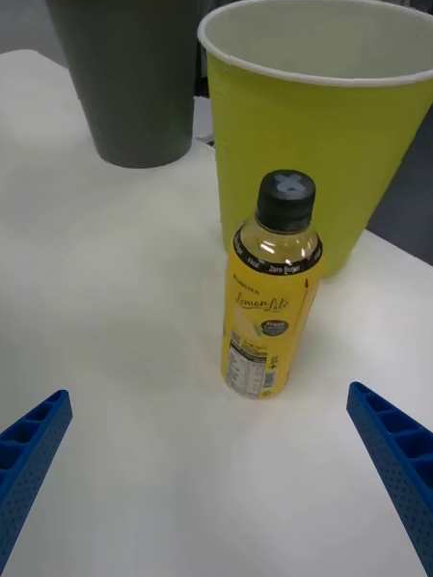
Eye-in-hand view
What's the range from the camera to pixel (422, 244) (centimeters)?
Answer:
Depth: 153.4 cm.
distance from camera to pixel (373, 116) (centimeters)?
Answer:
Estimated at 26.0 cm.
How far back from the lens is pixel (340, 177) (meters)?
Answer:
It's roughly 0.306 m from the lens.
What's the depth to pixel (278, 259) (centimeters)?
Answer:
About 21.8 cm from the camera.
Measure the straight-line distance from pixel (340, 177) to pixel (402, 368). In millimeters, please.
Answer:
That's roughly 191 mm.
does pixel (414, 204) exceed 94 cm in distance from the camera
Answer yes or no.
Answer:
Yes.
